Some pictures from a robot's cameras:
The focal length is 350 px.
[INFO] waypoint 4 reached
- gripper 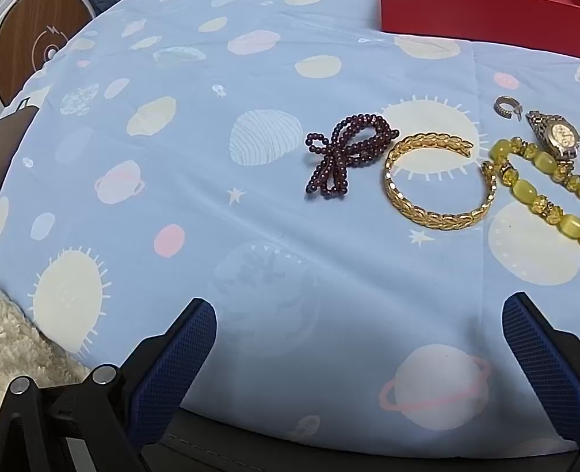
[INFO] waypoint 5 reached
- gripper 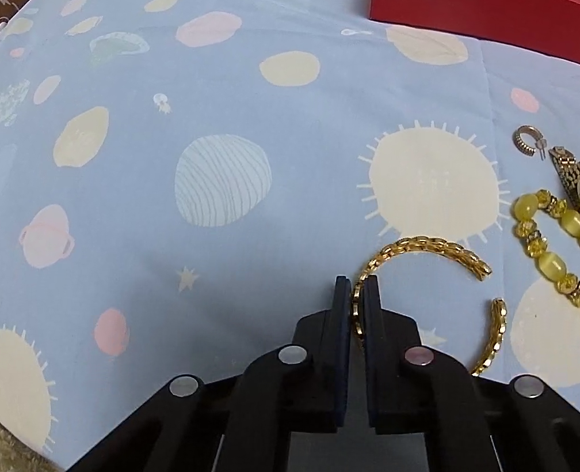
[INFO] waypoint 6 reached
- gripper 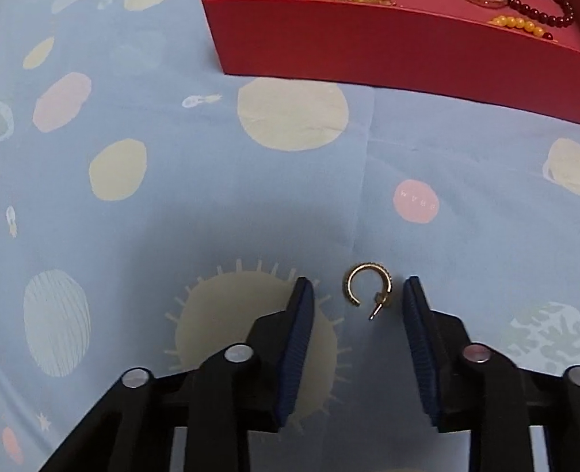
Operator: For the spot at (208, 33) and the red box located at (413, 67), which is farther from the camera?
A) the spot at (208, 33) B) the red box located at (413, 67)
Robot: A
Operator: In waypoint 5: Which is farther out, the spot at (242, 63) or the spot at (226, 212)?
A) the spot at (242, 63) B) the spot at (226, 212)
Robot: A
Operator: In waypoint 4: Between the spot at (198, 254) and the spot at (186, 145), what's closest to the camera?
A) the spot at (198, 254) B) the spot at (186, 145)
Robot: A
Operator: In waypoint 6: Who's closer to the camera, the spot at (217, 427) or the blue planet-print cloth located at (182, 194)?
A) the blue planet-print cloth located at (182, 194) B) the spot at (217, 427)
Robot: B
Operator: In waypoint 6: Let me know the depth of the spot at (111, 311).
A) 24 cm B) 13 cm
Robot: B
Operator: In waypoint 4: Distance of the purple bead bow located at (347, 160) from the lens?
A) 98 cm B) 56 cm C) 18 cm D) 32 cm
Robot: C
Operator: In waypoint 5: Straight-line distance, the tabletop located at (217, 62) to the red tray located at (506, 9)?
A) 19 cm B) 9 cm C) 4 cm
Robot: A
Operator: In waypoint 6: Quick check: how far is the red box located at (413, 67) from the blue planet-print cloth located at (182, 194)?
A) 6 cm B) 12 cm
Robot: B
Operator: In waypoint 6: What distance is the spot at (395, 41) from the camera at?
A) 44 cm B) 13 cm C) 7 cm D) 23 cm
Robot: B
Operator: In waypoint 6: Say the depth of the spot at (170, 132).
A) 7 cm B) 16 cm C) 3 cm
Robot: B
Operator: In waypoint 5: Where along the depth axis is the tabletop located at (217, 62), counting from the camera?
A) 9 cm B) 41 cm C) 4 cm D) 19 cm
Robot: D
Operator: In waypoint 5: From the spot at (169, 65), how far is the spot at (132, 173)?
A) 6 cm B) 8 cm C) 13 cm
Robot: B
